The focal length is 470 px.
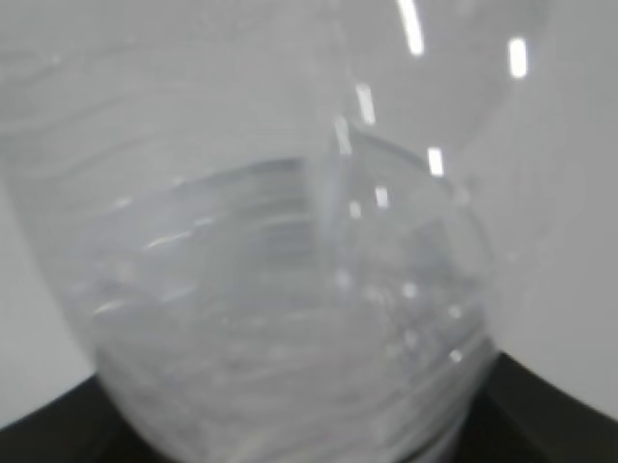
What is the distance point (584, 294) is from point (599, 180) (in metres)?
0.056

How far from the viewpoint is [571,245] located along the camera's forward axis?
9.14 inches

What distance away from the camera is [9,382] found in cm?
35.9

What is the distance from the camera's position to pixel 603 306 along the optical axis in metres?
0.224

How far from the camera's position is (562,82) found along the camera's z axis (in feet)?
0.810

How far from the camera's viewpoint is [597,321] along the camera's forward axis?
0.225 meters

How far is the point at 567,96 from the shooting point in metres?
0.244

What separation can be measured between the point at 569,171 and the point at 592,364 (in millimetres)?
92

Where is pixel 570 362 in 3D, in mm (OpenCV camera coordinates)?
(120, 69, 222)

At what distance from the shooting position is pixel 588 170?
0.235 metres

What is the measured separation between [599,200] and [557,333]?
67 millimetres

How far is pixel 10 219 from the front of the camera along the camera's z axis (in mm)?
376

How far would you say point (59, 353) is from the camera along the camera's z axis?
0.415 m

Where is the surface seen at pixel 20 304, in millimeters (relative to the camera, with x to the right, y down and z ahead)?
(-232, 72, 381)

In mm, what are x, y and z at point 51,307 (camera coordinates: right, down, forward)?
(-225, 81, 414)
